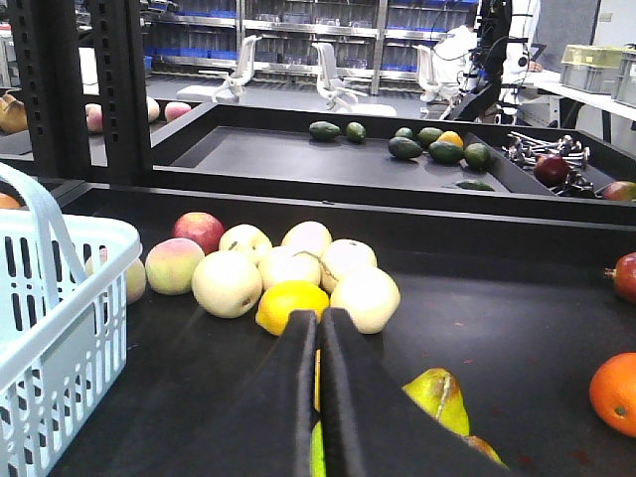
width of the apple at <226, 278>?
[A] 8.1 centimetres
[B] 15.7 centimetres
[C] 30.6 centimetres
[A] 8.1 centimetres
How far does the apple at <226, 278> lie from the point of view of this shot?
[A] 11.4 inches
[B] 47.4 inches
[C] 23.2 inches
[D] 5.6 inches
[C] 23.2 inches
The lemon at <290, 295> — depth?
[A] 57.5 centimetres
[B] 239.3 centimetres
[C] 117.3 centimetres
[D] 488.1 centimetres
[A] 57.5 centimetres
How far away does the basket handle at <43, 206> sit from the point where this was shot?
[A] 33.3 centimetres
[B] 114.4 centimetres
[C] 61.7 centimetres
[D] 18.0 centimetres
[A] 33.3 centimetres
